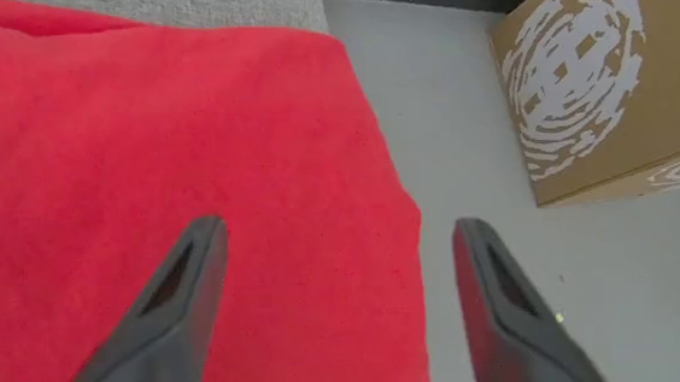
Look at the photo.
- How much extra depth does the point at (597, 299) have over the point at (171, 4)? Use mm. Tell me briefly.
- Something like 504 mm.
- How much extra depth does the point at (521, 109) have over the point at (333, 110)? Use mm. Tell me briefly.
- Something like 526 mm.
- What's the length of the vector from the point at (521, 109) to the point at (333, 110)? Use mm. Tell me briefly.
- About 576 mm.
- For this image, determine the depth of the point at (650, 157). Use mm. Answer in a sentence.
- It's about 585 mm away.
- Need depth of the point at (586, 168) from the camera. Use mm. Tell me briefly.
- Around 650 mm.
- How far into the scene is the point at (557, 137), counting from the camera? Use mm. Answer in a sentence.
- I'd say 683 mm.
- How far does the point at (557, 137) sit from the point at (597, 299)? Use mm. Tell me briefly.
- Looks like 200 mm.
